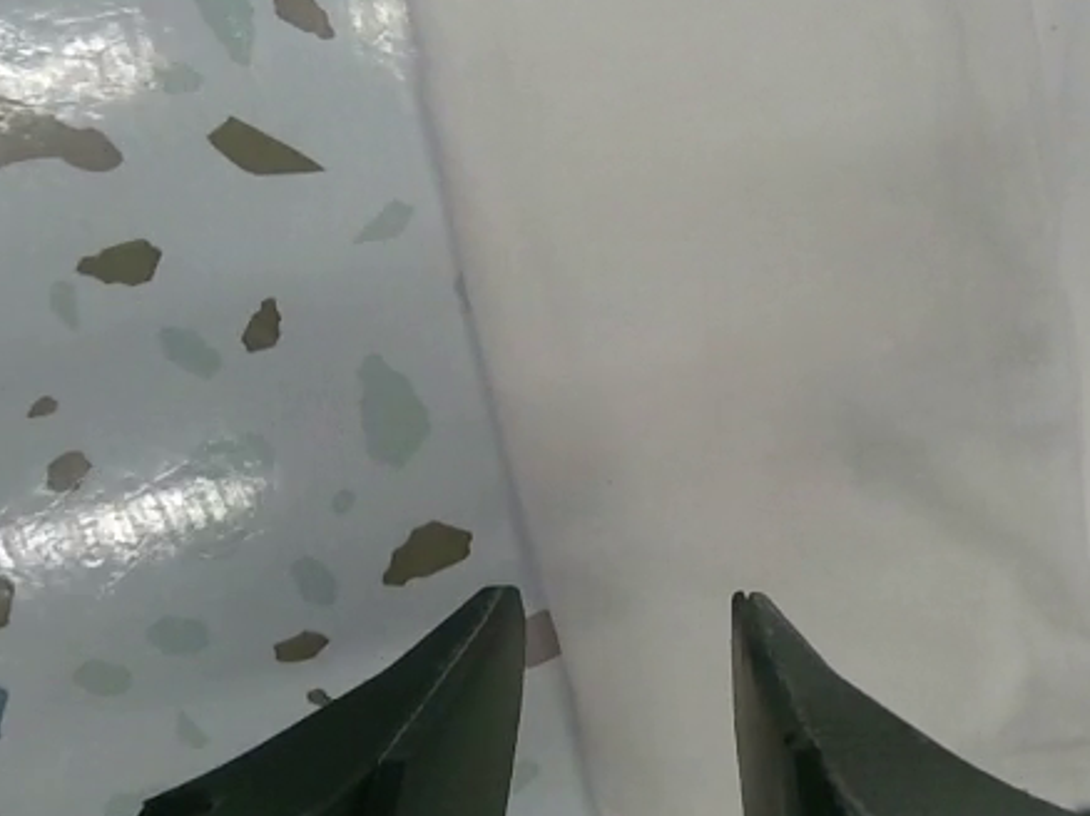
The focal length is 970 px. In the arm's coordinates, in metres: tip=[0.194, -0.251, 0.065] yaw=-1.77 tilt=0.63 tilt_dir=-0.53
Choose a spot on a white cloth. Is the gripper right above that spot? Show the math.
White cloth: pixel (765, 190)
Going straight down, the gripper lands at: (573, 501)
Gap right in the picture ≈ 0.039 m
Gap up in the picture ≈ 0.063 m
Picture right, in the arm's axes = (cos(yaw), sin(yaw)) = (cos(-1.77), sin(-1.77)) = (-0.198, -0.980)
Picture up, in the arm's axes = (-sin(yaw), cos(yaw)) = (0.980, -0.198)
Move = gap right · picture right + gap up · picture up = 0.039 · (-0.198, -0.980) + 0.063 · (0.980, -0.198) = (0.054, -0.051) m
Target = tip + move = (0.194, -0.251) + (0.054, -0.051) = (0.248, -0.302) m
Length of the move = √(0.054² + (-0.051)²) = 0.074 m
Lined up (within 0.02 m)? 0.074 ≥ 0.02, so no
